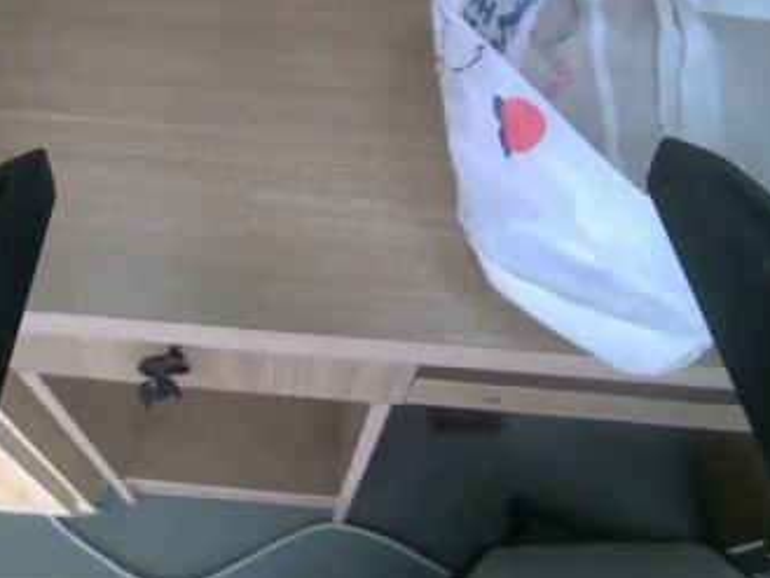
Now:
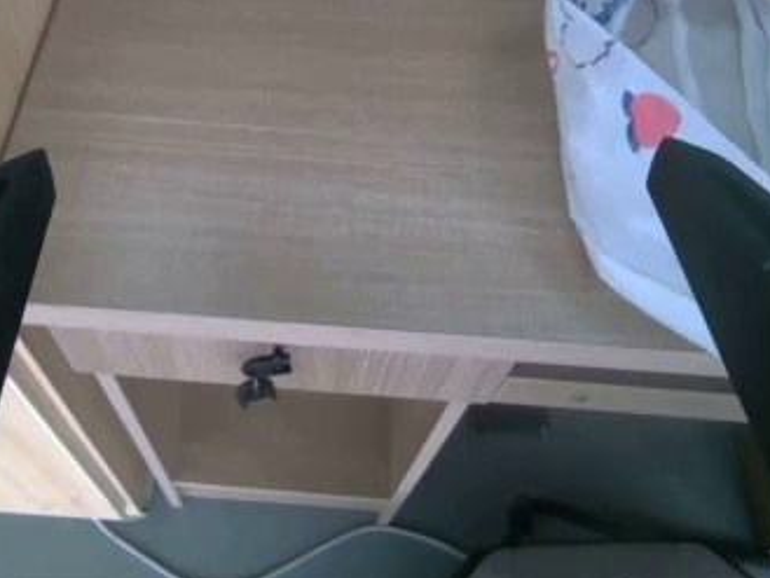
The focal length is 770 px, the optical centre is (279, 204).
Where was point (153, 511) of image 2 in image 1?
[107, 507]
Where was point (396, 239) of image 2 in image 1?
[291, 239]
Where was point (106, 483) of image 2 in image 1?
[51, 479]
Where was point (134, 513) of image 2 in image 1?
[87, 509]
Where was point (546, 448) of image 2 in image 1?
[503, 447]
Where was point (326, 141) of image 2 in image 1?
[230, 140]
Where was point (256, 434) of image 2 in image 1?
[203, 432]
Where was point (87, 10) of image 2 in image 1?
[1, 6]
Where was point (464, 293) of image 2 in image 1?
[355, 294]
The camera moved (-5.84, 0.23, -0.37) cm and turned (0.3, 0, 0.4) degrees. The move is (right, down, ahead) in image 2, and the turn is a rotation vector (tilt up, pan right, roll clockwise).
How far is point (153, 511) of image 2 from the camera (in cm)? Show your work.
Same point in image 1: (107, 507)
Lens distortion: small
With the camera's turn undone = (107, 507) rotated by (-0.3, 0, -0.4) degrees = (109, 513)
Parallax in x = 109 - 153 = -44 px
Pixels from centre = 109 - 279 = -170 px
Depth = (focal length * move right - pixels from centre * move ahead) / parallax = (770 * (-5.84) - (-170) * (-0.37)) / (-44) = (-4496.8 - 62.9) / (-44) = -4559.7 / (-44) = 103.6 cm
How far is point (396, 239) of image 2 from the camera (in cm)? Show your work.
Same point in image 1: (291, 239)
Lens distortion: small
With the camera's turn undone = (291, 239) rotated by (-0.3, 0, -0.4) degrees = (291, 243)
Parallax in x = 291 - 396 = -105 px
Pixels from centre = 291 - 279 = 12 px
Depth = (focal length * move right - pixels from centre * move ahead) / parallax = (770 * (-5.84) - 12 * (-0.37)) / (-105) = (-4496.8 - (-4.44)) / (-105) = -4492.36 / (-105) = 42.8 cm
